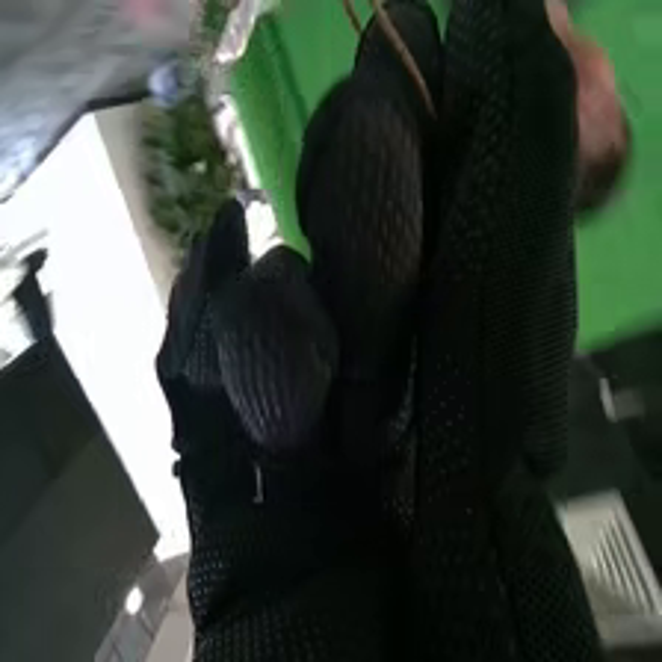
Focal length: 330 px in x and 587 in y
<question>For this photo, is the spot at pixel [252, 134] or the spot at pixel [143, 317] closer to the camera?</question>
<answer>the spot at pixel [252, 134]</answer>
<question>From this vantage point, how far off is the spot at pixel [143, 137]? Round it. Don't use digits.</question>
<answer>two hundred ninety-two centimetres</answer>
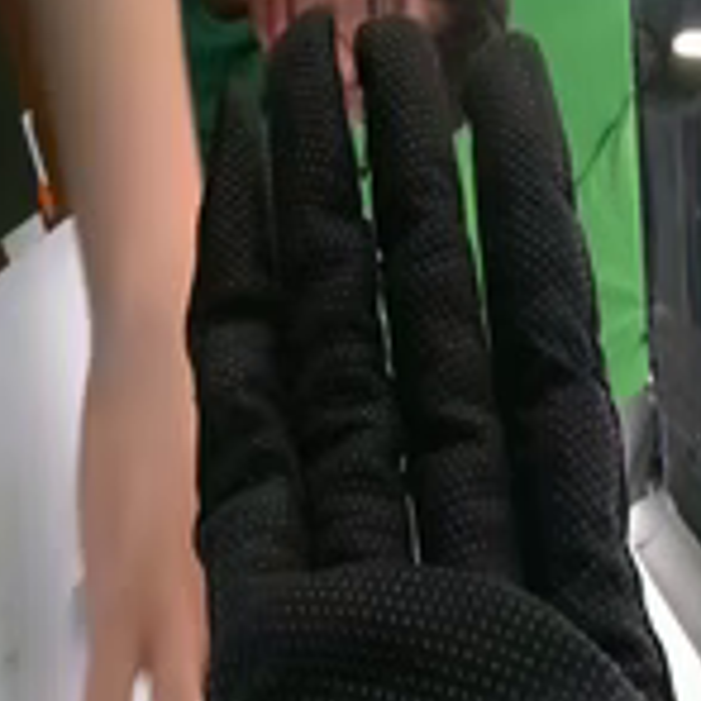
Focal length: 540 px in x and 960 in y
<question>For this photo, is the spot at pixel [593, 40] or the spot at pixel [69, 541] closer to the camera?</question>
<answer>the spot at pixel [69, 541]</answer>
<question>From this vantage point, how far off is the spot at pixel [646, 26]? Round it. Don't use digits.</question>
<answer>two hundred ninety-eight centimetres</answer>
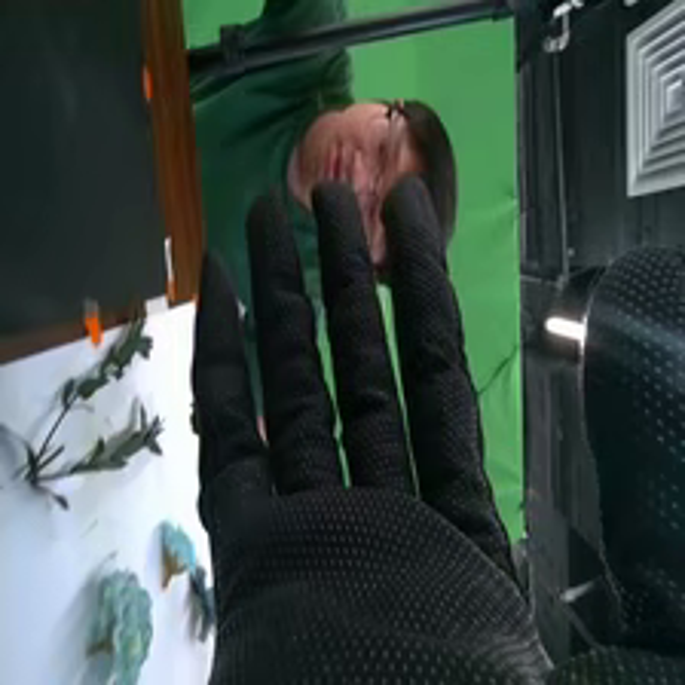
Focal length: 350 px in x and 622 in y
<question>For this photo, is the spot at pixel [56, 230] or the leafy stem near [114, 448] closer to the camera?</question>
<answer>the spot at pixel [56, 230]</answer>
<question>From this vantage point, how far off is the spot at pixel [579, 215]? Round it. Don't use digits.</question>
<answer>two hundred fifty-four centimetres</answer>
